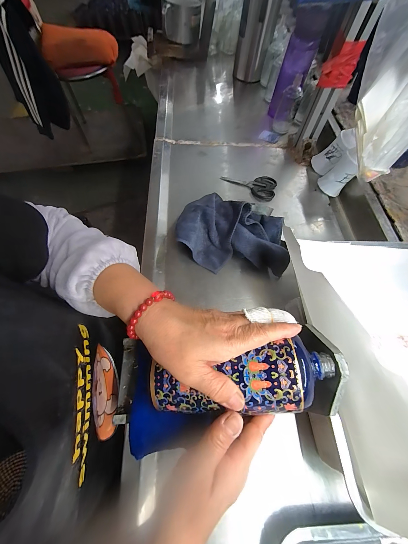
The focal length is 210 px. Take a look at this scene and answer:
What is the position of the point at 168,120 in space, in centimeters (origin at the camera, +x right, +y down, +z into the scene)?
(-10.7, -44.9, 63.2)

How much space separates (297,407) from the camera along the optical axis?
0.645ft

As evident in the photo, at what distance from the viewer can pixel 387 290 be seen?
34.8 centimetres

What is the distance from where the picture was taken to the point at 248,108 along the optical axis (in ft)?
2.214

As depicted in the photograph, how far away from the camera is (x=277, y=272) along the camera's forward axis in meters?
0.405

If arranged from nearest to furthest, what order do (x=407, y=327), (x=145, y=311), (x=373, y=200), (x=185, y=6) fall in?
(x=145, y=311)
(x=407, y=327)
(x=373, y=200)
(x=185, y=6)

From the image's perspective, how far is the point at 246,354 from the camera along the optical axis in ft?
0.686

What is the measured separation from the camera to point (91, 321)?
0.296 m

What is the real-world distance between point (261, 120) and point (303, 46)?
16.9 cm

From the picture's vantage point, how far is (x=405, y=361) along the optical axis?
0.304 m

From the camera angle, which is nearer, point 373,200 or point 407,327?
point 407,327

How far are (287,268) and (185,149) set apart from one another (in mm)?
420

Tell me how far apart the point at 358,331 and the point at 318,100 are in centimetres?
52.6

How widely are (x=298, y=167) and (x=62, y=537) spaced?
0.730 m

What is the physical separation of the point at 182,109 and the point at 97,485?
89.5cm

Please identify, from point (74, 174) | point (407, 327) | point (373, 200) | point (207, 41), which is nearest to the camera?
point (407, 327)

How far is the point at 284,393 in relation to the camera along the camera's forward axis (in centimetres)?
19.4

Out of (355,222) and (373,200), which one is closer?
(373,200)

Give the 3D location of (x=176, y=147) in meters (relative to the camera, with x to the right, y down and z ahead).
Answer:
(-0.073, -0.334, 0.568)

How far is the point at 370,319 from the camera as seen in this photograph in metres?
0.328

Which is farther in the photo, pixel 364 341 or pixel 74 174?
pixel 74 174

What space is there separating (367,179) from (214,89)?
63.2cm

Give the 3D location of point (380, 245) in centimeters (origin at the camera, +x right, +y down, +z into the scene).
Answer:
(30.7, -4.6, 37.0)
